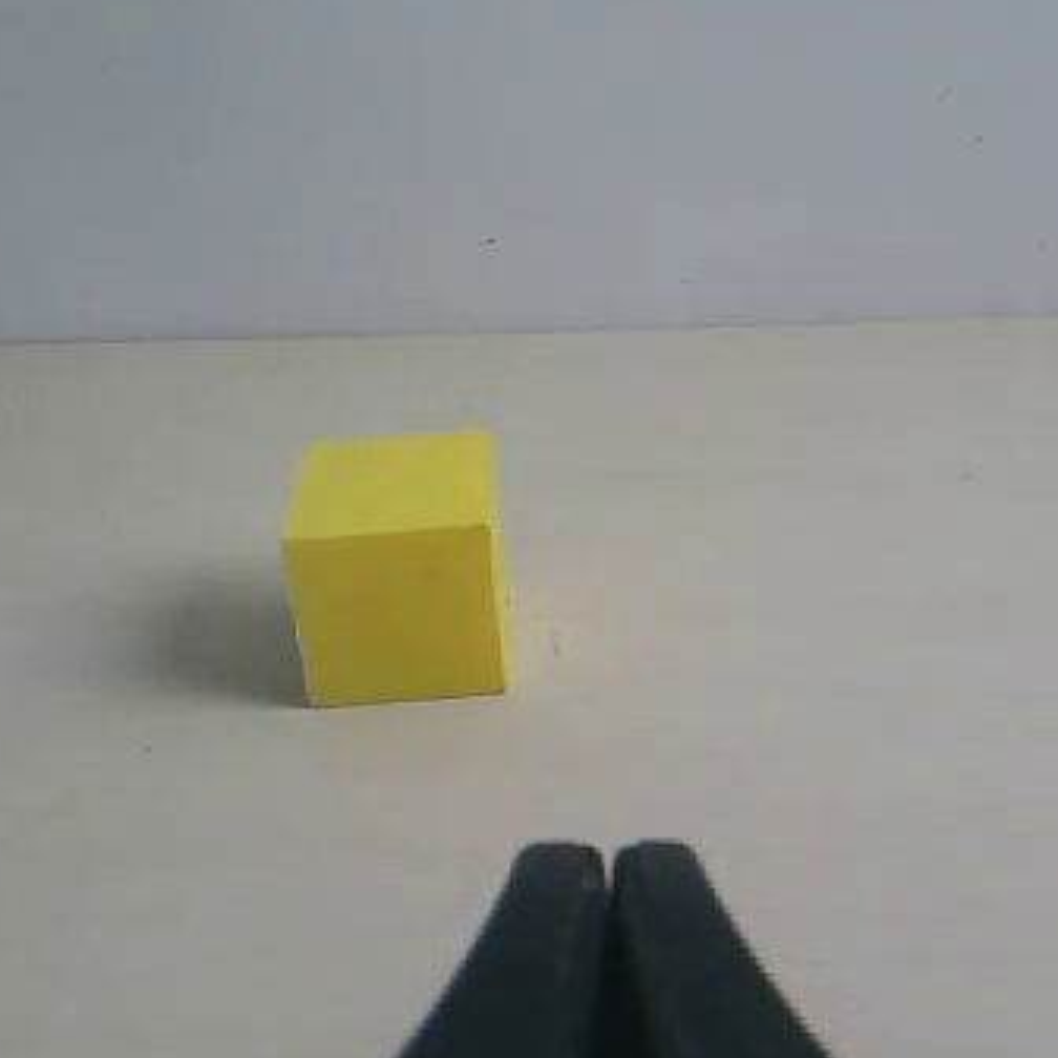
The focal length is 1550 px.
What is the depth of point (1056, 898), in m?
0.360
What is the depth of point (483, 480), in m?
0.436
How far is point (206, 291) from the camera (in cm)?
66.4
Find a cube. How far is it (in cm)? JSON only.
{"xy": [392, 536], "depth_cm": 41.6}
